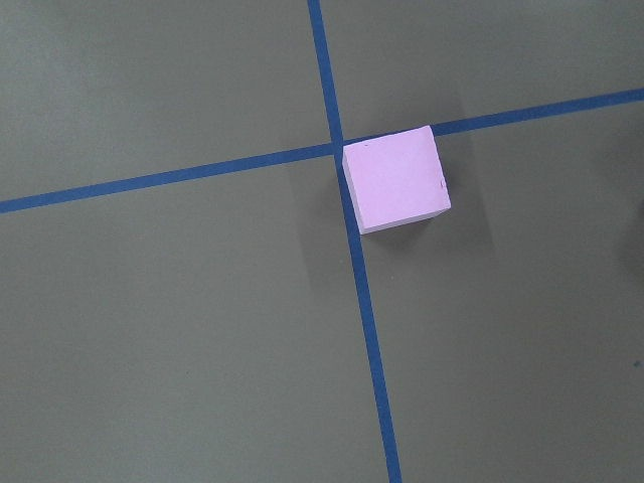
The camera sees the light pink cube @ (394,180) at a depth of 32.6 centimeters.
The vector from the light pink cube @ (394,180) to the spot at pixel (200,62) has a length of 20.3 centimeters.
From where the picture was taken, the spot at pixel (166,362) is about 39.1 centimeters away.
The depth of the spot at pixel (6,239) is 40.2 centimeters.
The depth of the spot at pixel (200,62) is 39.9 centimeters.
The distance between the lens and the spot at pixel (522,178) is 38.2 centimeters.
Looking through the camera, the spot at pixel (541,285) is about 37.8 centimeters away.
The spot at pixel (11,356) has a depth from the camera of 39.8 centimeters.
